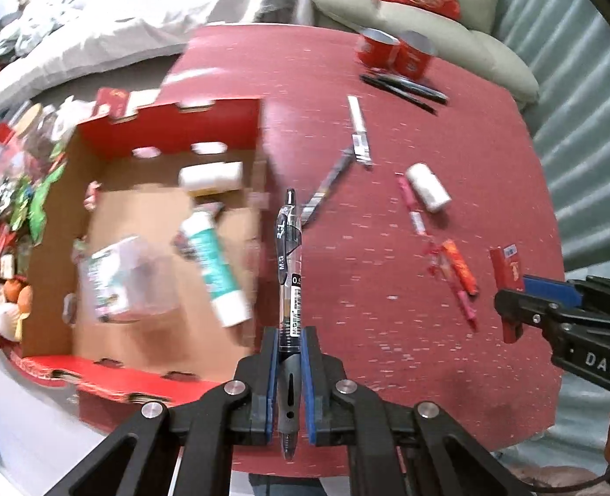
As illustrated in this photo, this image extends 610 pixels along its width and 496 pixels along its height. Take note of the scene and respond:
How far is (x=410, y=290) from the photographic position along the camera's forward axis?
0.29 meters

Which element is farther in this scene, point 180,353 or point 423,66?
point 423,66

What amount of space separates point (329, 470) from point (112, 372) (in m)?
0.26

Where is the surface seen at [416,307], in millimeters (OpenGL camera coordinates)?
(130, -67, -285)

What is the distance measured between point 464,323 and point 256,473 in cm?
30.4

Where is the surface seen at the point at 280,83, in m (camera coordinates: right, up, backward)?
(-0.034, 0.259, -0.366)

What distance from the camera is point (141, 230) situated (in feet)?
0.90

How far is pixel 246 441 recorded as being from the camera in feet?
0.21

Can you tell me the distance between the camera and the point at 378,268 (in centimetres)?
29.4

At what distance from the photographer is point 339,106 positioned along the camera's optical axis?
0.36 meters

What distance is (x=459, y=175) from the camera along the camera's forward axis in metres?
0.35

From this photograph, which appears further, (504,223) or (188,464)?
(504,223)

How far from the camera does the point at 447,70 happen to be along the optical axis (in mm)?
437

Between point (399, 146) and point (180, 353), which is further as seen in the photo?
point (399, 146)

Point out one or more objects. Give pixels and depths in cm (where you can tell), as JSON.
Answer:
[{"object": "pale sofa", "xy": [448, 35]}, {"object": "black gel pen", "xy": [288, 276], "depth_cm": 12.7}, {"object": "open red cardboard box", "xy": [172, 124], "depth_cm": 26.2}, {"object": "red speckled table", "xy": [382, 341], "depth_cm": 27.1}, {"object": "teal label", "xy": [216, 267], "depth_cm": 24.0}, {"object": "clear plastic container", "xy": [124, 276]}]

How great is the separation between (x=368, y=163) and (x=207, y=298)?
254 millimetres

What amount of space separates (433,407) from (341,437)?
2.9 cm

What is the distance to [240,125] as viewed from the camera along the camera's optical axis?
0.905ft
